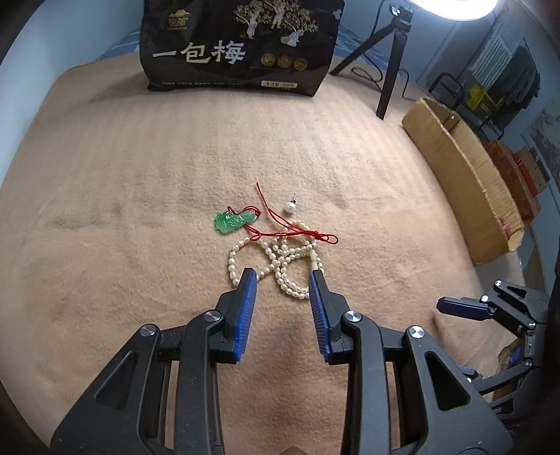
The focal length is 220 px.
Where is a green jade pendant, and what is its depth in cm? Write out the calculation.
Pixel: (233, 221)
Endpoints: (215, 226), (255, 213)
Size in pixels = sqrt((255 - 215)^2 + (226 - 213)^2) = 42 px
Real size: about 3.1 cm
Depth = focal length * real size / size in pixels = 220 * 3.1 / 42 = 16.2 cm
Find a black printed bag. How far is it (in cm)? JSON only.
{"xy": [242, 46], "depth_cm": 18.8}
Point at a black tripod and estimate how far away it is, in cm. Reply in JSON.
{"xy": [389, 74], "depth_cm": 24.9}
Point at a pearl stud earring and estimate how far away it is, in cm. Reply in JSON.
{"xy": [291, 207], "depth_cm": 16.8}
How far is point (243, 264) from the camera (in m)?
0.143
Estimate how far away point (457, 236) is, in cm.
21.1
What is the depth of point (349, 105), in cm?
27.7
